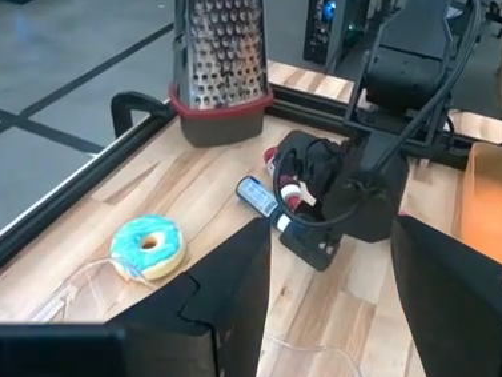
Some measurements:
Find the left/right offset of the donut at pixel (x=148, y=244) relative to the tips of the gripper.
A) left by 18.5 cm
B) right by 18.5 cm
A
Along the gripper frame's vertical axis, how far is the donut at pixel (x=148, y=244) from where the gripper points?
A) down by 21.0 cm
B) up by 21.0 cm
A
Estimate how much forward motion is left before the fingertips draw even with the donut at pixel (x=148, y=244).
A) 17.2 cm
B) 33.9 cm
B
